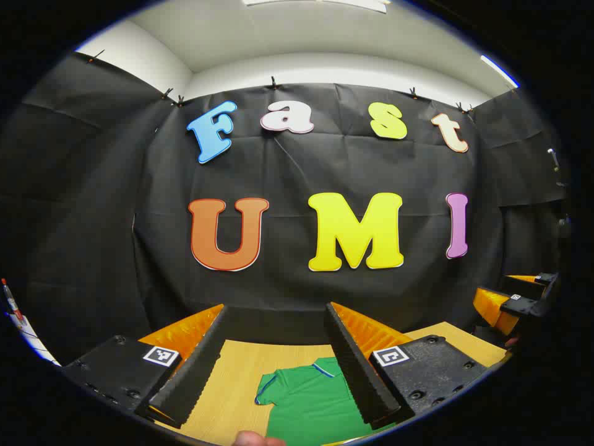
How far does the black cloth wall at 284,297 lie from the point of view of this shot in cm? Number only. 60.8
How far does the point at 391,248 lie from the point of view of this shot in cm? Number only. 61.8
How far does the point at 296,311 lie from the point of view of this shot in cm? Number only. 59.9
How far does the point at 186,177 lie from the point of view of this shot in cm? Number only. 70.3
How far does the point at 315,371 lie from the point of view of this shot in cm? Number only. 41.1
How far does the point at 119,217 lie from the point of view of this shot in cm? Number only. 51.8
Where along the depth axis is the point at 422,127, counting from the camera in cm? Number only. 69.1
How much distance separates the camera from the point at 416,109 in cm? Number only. 70.4
